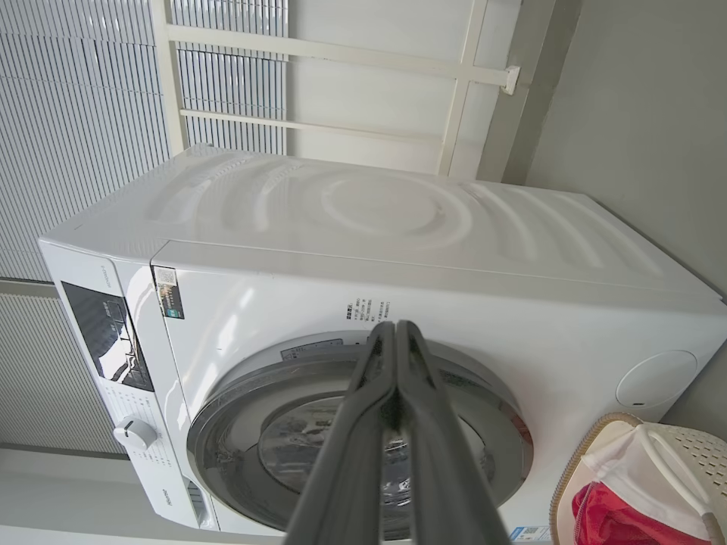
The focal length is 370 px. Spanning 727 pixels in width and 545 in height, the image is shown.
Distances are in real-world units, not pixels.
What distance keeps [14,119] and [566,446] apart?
178.4cm

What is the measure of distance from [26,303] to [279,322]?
1.744m

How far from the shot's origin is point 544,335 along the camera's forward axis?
1.409 ft

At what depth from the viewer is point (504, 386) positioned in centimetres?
44.7

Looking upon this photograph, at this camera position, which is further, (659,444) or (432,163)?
(432,163)

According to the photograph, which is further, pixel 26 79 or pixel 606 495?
pixel 26 79

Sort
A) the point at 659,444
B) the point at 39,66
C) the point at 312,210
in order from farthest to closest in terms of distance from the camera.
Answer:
the point at 39,66
the point at 312,210
the point at 659,444

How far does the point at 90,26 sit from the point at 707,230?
1.588 m

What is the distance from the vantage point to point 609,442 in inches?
18.97

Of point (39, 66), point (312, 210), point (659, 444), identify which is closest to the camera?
point (659, 444)

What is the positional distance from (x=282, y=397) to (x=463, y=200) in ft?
1.499

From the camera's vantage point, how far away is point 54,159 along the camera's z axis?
4.330ft

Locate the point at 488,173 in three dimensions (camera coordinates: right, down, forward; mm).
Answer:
(423, -337, 1286)

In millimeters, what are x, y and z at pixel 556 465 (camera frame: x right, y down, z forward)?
(307, 309, 555)

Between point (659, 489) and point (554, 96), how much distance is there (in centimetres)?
101.3

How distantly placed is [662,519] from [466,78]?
115.4cm

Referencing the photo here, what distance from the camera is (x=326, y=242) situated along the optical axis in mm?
477

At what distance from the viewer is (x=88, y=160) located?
1.330 metres

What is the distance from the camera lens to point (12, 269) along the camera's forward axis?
1531 mm

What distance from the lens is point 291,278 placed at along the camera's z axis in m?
0.406

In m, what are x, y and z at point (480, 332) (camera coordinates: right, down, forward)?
(0.137, 0.071, 0.430)

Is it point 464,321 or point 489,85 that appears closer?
point 464,321

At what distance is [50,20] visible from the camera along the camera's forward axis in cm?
114.5
